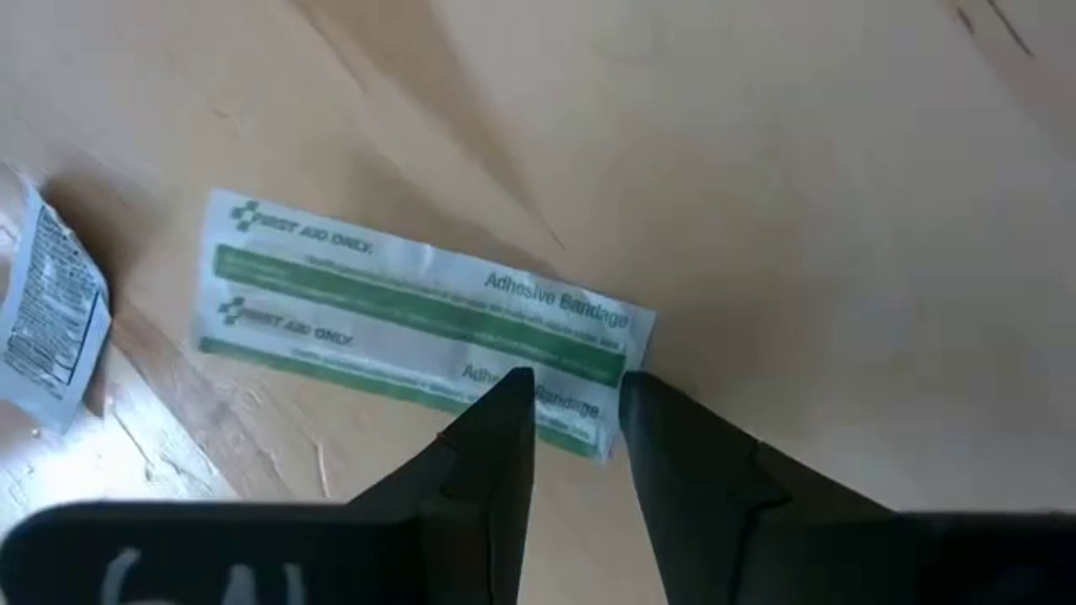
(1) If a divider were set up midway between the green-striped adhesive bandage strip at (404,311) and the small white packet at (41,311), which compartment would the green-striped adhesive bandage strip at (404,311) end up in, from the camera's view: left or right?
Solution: right
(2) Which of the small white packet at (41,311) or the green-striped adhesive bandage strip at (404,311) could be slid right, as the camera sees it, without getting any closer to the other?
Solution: the green-striped adhesive bandage strip
